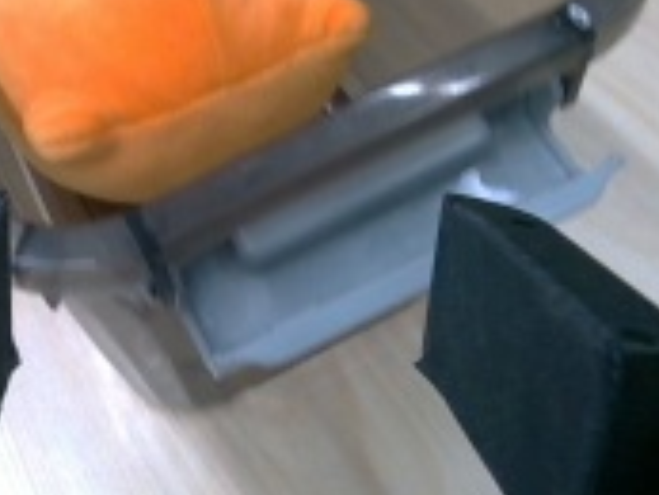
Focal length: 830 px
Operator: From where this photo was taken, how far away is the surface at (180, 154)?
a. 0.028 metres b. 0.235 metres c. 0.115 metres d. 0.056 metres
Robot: b
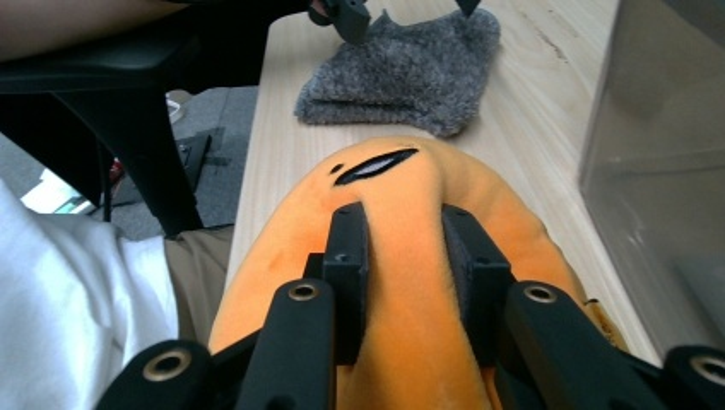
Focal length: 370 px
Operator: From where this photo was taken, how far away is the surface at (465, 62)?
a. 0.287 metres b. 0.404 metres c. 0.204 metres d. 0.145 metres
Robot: a
